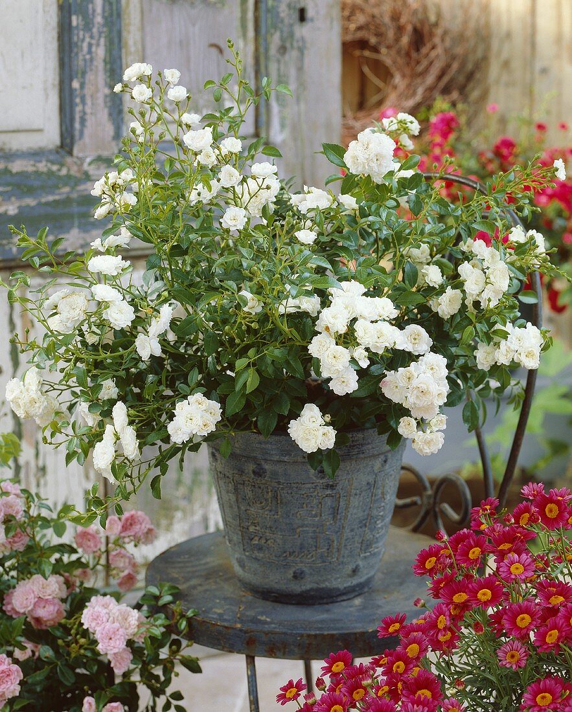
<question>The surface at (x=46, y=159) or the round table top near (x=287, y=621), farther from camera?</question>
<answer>surface at (x=46, y=159)</answer>
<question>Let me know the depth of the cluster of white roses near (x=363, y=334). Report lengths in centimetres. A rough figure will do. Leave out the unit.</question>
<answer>153</answer>
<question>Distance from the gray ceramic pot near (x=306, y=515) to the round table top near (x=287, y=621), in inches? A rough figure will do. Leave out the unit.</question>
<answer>5</answer>
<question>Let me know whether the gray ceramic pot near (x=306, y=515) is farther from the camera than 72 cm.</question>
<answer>yep</answer>
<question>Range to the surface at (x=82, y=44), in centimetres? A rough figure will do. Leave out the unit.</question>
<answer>236</answer>
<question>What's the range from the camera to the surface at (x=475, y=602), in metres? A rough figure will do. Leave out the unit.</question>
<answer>1.48</answer>
